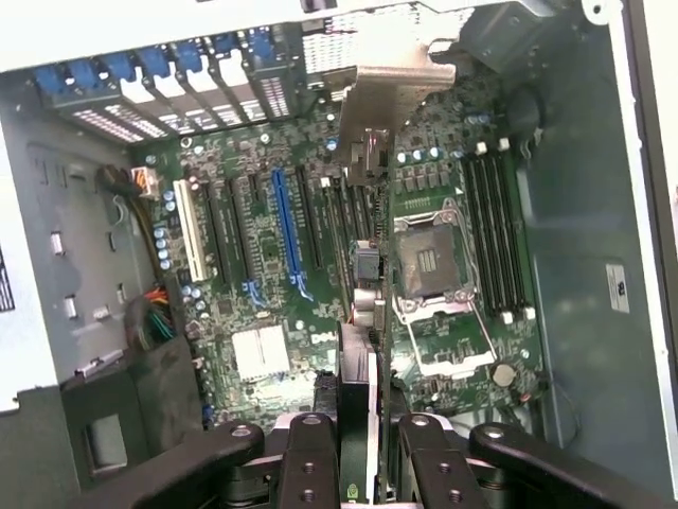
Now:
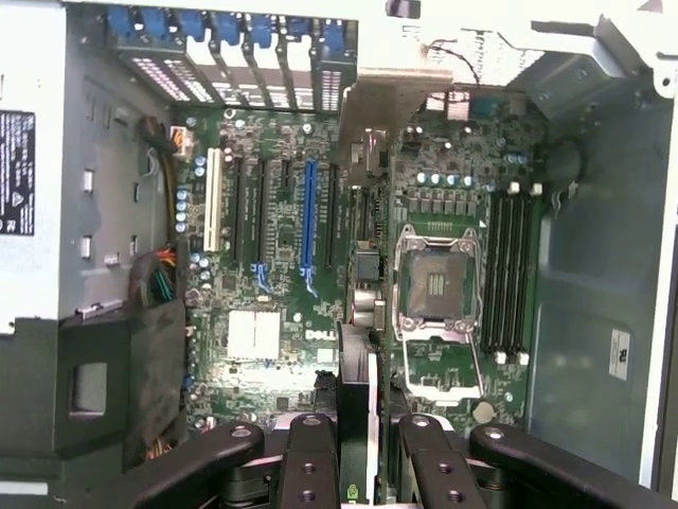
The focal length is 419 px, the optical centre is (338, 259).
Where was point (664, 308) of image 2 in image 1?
[648, 233]
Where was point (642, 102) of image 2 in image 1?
[581, 34]
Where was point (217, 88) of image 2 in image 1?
[167, 121]
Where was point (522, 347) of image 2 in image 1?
[526, 302]
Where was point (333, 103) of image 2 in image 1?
[282, 108]
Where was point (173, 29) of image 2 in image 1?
[103, 75]
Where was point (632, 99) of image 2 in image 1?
[572, 33]
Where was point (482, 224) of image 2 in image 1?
[459, 191]
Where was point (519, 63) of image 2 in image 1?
[453, 24]
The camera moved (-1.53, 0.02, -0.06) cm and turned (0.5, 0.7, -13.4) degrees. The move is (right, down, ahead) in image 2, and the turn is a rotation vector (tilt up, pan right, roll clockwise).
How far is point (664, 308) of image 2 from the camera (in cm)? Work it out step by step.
Same point in image 1: (648, 233)
Lens distortion: small
Corrected for the turn = (648, 233) rotated by (-0.5, -0.7, 13.4) degrees = (637, 308)
Shift in x = 637 - 664 = -27 px
Pixels from centre = 637 - 338 = 299 px
Depth = (focal length * move right - pixels from centre * move ahead) / shift = (419 * (-1.53) - 299 * (-0.06)) / (-27) = (-641.07 - (-17.94)) / (-27) = -623.13 / (-27) = 23.1 cm
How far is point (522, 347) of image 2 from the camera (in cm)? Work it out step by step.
Same point in image 1: (526, 302)
Lens distortion: small
Corrected for the turn = (526, 302) rotated by (-0.5, -0.7, 13.4) degrees = (505, 347)
Shift in x = 505 - 522 = -17 px
Pixels from centre = 505 - 338 = 167 px
Depth = (focal length * move right - pixels from centre * move ahead) / shift = (419 * (-1.53) - 167 * (-0.06)) / (-17) = (-641.07 - (-10.02)) / (-17) = -631.05 / (-17) = 37.1 cm
